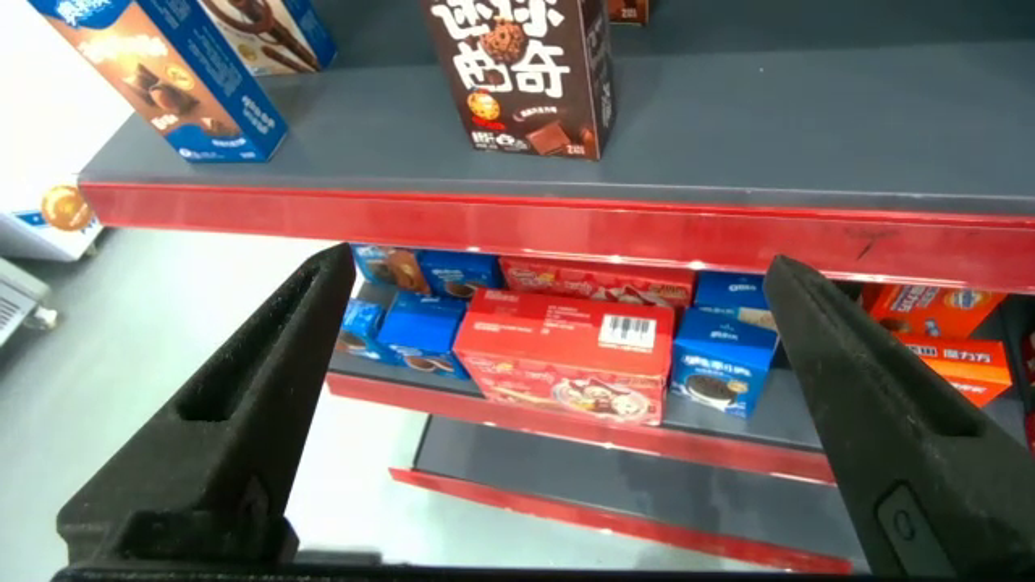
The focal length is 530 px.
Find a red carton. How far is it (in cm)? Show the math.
Location: (561, 354)
Edge pixels: (455, 345), (668, 368)
Size in the image = √((668 − 455)² + (368 − 345)²) = 214 px
True size ≈ 23.9 cm
Depth = focal length × true size / size in the image = 530 × 23.9 / 214 = 59.2 cm
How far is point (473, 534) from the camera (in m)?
1.15
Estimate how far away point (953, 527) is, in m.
0.07
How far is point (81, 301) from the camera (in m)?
1.86
